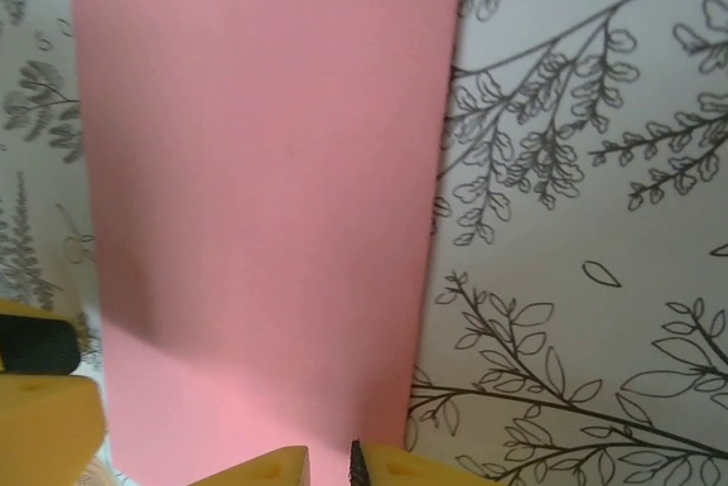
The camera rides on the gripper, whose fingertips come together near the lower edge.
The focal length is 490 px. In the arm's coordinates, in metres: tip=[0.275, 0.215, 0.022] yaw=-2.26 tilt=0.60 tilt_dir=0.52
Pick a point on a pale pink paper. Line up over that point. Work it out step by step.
Pale pink paper: pixel (264, 111)
Going straight down, the gripper lands at: (359, 441)
Offset right in the picture ≈ -0.019 m
Offset up in the picture ≈ 0.066 m
Picture right, in the arm's axes = (cos(yaw), sin(yaw)) = (cos(-2.26), sin(-2.26)) = (-0.636, -0.772)
Picture up, in the arm's axes = (-sin(yaw), cos(yaw)) = (0.772, -0.636)
Move = offset right × picture right + offset up × picture up = -0.019 × (-0.636, -0.772) + 0.066 × (0.772, -0.636) = (0.063, -0.027) m
New position = tip + move = (0.275, 0.215) + (0.063, -0.027) = (0.338, 0.188) m
Distance to move = √(0.063² + (-0.027)²) = 0.069 m
Lined up already (within 0.02 m)? 0.069 ≥ 0.02, so no
